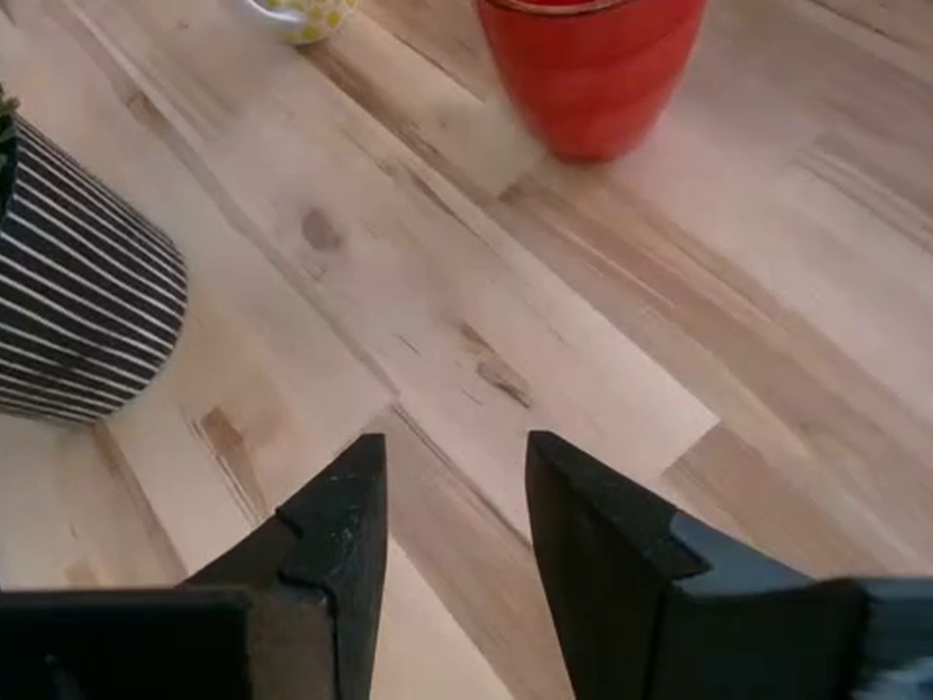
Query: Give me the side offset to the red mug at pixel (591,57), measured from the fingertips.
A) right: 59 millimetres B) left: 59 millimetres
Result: A) right: 59 millimetres
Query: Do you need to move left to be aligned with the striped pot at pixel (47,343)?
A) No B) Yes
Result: B) Yes
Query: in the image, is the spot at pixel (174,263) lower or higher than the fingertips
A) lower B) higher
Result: B) higher
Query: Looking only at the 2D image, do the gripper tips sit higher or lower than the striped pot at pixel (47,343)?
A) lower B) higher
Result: A) lower
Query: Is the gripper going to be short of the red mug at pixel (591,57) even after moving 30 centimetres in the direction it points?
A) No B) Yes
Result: A) No
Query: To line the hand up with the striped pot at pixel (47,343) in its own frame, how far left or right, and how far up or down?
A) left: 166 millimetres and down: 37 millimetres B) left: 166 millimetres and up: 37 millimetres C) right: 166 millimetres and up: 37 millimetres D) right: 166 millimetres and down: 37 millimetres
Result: A) left: 166 millimetres and down: 37 millimetres
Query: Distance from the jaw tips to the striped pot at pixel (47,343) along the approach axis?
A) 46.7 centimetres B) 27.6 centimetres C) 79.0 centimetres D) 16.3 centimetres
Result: D) 16.3 centimetres
